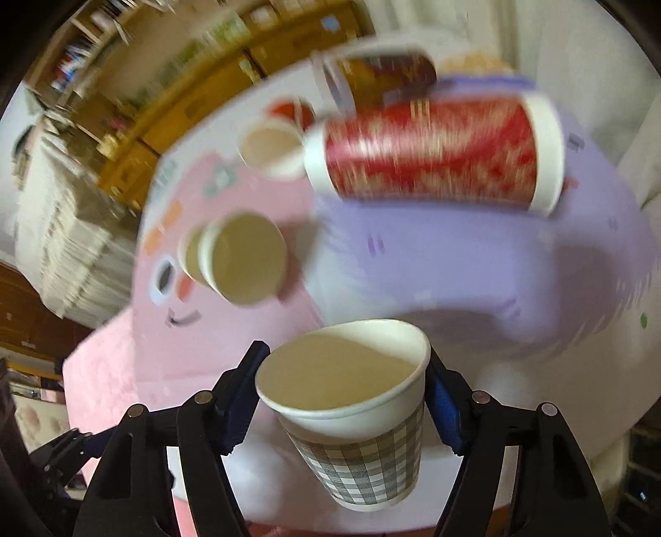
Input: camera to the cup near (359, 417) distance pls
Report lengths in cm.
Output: It's roughly 7.0 cm from the lens.
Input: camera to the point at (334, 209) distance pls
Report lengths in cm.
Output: It's roughly 22.7 cm from the lens.
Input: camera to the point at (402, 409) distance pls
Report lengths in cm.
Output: It's roughly 7.5 cm from the lens.
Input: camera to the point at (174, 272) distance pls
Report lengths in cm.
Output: It's roughly 29.1 cm from the lens.
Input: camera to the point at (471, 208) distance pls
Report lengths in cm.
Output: It's roughly 18.6 cm from the lens.
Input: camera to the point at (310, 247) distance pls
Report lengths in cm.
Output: It's roughly 22.4 cm from the lens.
